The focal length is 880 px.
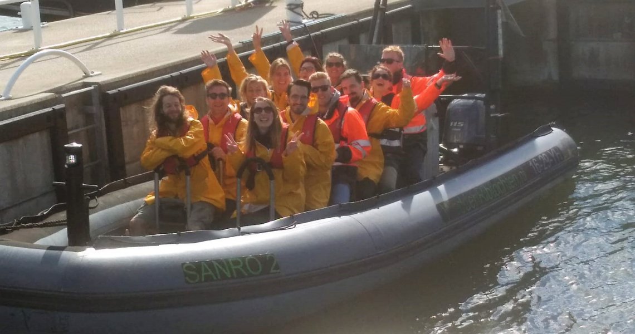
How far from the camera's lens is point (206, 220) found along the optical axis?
5.95 metres

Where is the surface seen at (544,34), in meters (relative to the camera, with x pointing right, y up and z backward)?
(3.53, 2.06, -13.75)

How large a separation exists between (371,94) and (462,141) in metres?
1.14

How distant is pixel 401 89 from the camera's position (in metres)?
6.68

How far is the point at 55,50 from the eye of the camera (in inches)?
292

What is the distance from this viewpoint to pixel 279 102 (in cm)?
695

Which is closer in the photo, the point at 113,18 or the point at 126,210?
the point at 126,210

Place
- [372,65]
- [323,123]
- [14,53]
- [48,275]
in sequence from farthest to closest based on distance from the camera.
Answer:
[14,53] > [372,65] > [323,123] > [48,275]

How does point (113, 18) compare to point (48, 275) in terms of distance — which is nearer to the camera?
point (48, 275)

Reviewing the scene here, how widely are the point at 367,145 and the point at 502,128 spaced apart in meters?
5.35

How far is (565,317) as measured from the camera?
20.3ft

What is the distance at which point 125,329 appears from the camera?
5.08 m

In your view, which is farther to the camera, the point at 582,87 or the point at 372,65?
the point at 582,87

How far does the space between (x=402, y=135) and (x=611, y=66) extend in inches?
299

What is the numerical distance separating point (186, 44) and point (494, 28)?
3.97m

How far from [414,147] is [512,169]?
1.01 meters

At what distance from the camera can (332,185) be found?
6426 millimetres

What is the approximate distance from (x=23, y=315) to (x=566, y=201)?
5.31m

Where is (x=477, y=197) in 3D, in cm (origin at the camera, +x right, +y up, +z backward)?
(125, -24, -691)

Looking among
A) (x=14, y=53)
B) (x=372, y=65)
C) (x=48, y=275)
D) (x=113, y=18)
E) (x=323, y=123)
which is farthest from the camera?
(x=113, y=18)

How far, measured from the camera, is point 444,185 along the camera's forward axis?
6754 millimetres

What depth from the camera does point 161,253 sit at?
5.16 meters

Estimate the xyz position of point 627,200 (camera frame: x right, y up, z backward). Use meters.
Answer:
(2.91, -0.31, -8.28)
